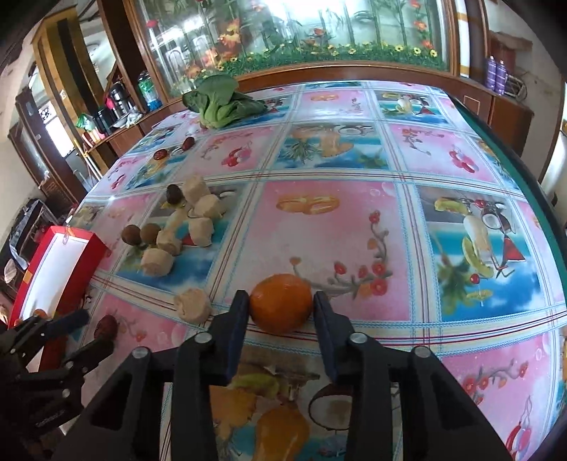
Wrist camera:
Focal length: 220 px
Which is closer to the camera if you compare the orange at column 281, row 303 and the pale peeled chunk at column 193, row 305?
orange
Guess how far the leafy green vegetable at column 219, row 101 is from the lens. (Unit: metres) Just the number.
0.319
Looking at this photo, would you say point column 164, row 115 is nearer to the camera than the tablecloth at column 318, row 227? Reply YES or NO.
NO
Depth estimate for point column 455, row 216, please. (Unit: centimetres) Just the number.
14.3
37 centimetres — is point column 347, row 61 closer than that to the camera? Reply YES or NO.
NO
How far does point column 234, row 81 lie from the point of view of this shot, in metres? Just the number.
0.306
